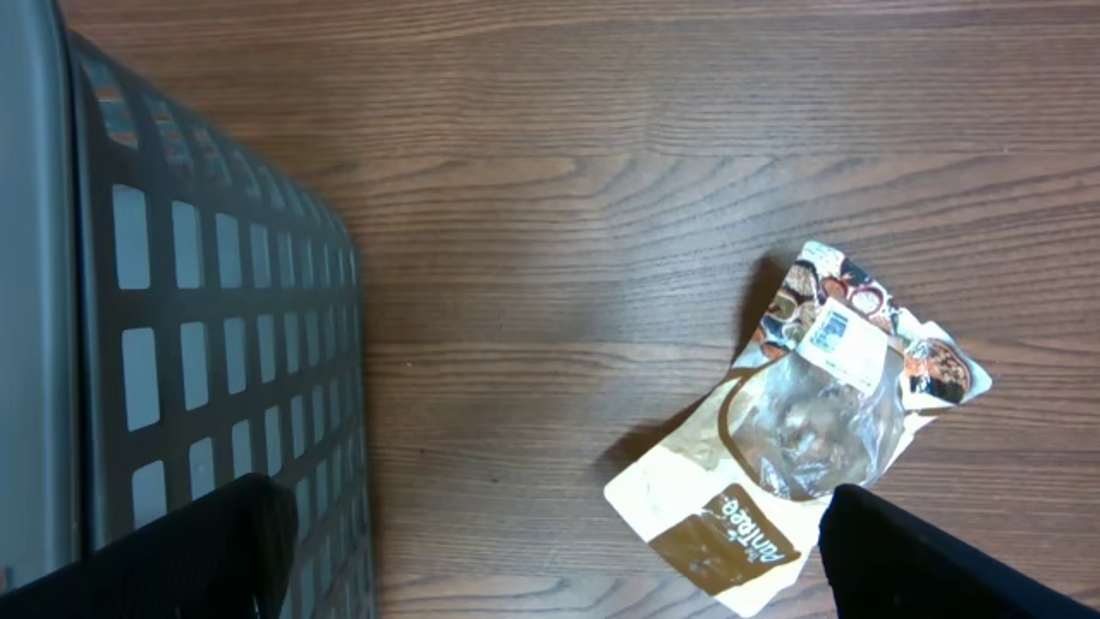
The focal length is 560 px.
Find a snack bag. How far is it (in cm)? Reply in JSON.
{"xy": [846, 377], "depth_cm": 32.4}
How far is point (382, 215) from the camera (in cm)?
37.7
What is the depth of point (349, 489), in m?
0.308
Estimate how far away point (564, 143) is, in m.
0.370
